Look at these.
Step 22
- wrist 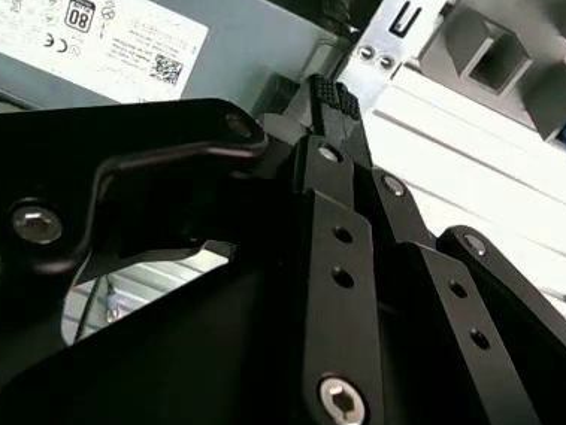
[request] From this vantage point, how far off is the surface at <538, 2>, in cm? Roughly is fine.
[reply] 33 centimeters
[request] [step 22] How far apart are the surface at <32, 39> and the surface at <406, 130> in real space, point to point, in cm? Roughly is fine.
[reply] 26 centimeters
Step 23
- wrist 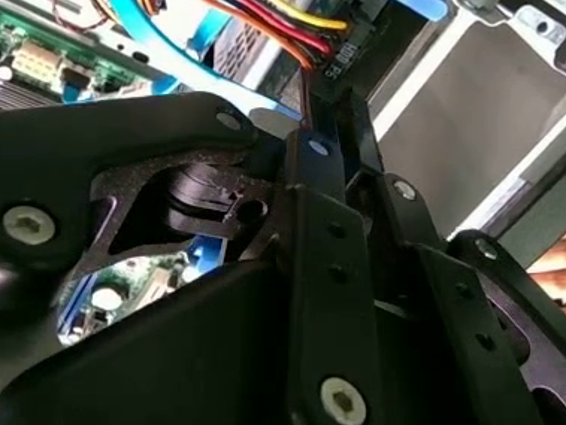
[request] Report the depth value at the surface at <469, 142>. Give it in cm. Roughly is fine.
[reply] 23 centimeters
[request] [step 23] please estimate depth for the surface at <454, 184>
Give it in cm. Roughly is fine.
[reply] 23 centimeters
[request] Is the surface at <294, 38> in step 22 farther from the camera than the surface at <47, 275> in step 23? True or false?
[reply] true
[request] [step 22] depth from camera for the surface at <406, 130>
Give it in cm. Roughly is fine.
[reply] 40 centimeters
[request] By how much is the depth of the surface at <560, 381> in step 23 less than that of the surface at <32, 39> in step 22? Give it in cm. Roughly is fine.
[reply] 10 centimeters
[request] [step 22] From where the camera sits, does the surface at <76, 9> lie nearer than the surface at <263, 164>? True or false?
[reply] false
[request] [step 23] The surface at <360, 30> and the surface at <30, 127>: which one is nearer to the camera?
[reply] the surface at <30, 127>
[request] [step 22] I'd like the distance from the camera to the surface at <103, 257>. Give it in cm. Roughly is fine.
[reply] 10 centimeters
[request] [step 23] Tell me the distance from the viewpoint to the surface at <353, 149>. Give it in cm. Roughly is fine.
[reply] 13 centimeters
